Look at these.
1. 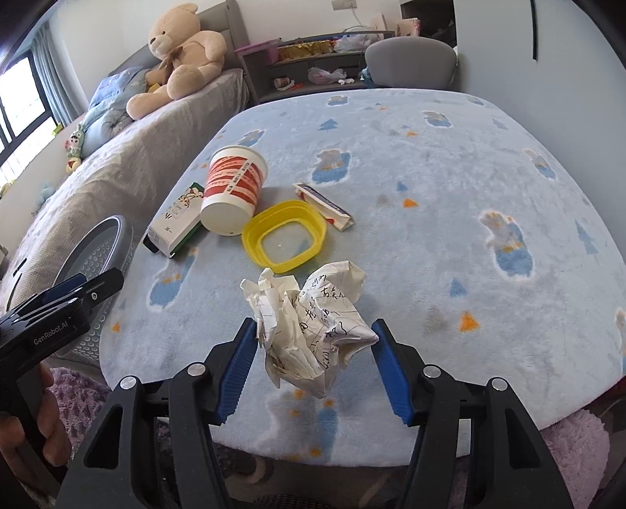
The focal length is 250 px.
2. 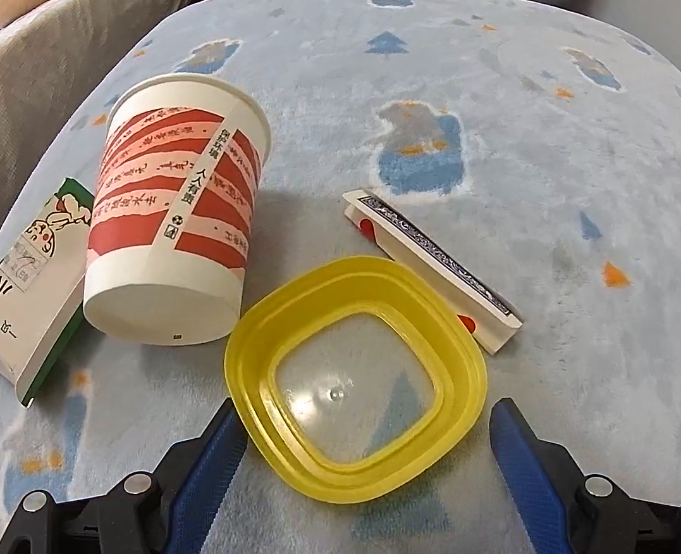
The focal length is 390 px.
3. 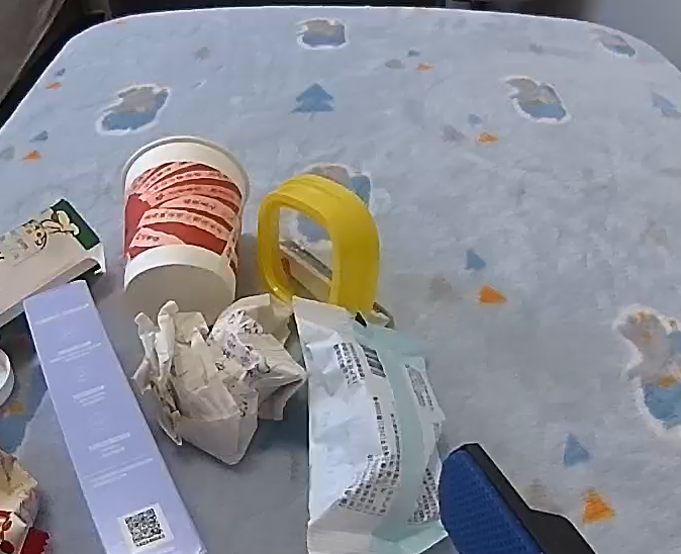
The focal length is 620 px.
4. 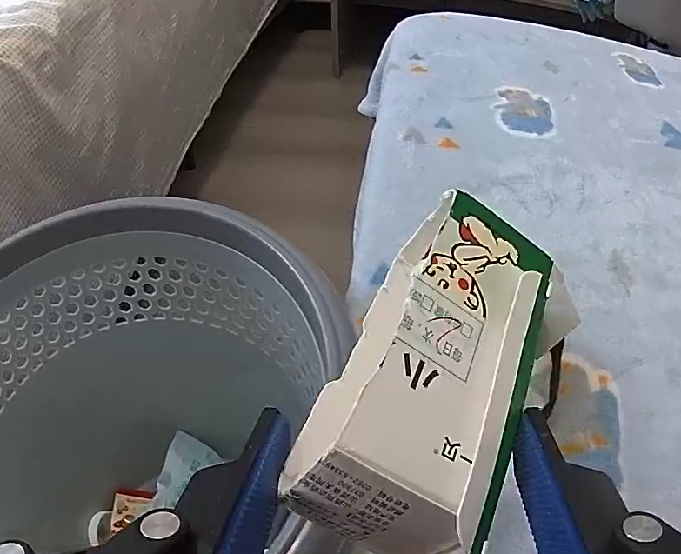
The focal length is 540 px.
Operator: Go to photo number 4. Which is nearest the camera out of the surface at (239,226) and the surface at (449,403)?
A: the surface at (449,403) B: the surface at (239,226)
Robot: A: the surface at (449,403)
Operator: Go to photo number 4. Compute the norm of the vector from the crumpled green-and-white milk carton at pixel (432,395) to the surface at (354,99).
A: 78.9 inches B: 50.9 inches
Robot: B: 50.9 inches
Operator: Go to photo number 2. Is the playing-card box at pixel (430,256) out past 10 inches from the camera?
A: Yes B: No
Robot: B: No
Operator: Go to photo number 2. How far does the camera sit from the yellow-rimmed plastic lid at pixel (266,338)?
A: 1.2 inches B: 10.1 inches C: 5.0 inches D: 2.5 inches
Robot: C: 5.0 inches
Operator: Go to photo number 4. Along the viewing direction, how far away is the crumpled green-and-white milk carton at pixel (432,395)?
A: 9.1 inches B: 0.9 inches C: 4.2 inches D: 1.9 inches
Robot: C: 4.2 inches
